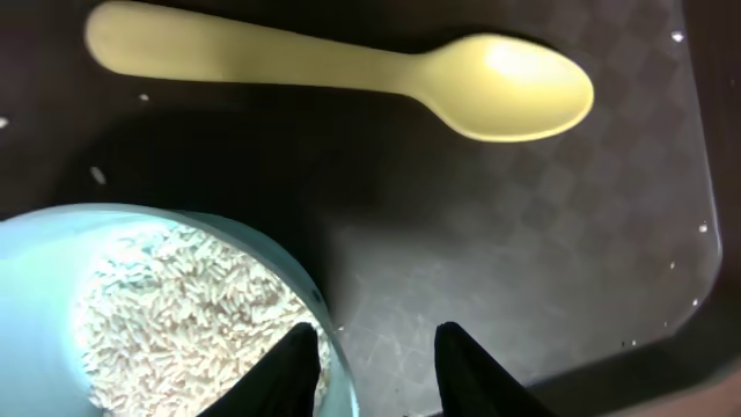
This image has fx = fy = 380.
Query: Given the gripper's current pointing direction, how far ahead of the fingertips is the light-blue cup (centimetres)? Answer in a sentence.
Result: Along where the gripper points, the separation between its tips and the light-blue cup is 1.6 cm.
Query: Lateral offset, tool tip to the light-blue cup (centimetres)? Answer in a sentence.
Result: To line the gripper up with the light-blue cup, it needs to move 10.2 cm to the left.
